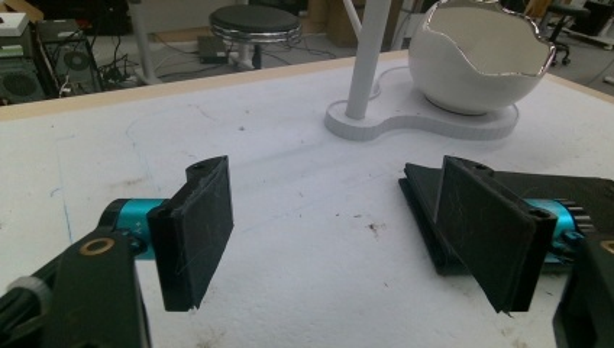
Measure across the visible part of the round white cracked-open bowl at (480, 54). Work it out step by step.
Physical size ≈ 12.3 cm
Edges: (419, 28), (532, 87)
Size in pixels = √((532 − 419)² + (87 − 28)²) = 127 px
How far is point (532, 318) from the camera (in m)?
0.179
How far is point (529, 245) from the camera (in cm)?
7.0
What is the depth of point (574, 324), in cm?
6.9
